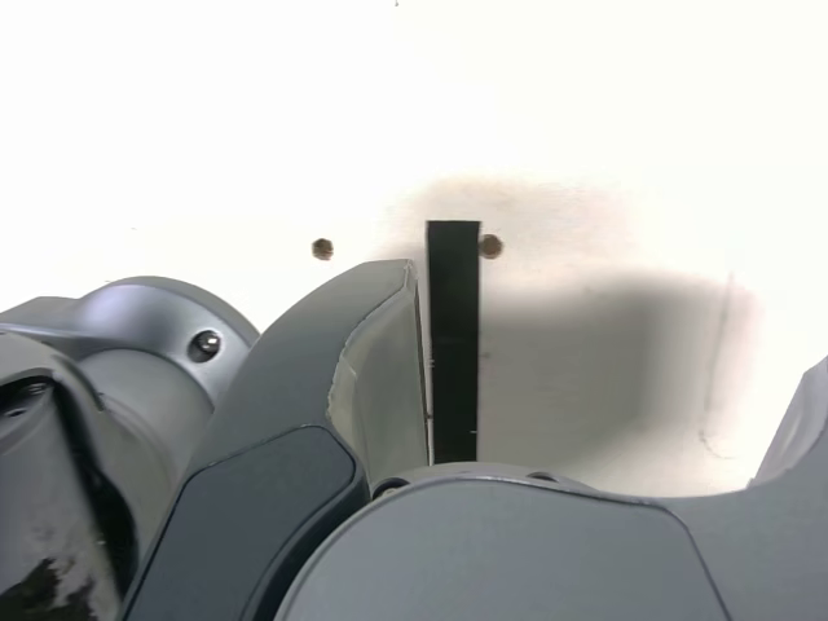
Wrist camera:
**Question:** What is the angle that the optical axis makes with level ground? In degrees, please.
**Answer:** 67

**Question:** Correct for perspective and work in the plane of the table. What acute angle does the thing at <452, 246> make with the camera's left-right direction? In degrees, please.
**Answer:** 88

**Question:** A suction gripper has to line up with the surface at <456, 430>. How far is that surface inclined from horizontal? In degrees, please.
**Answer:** 0

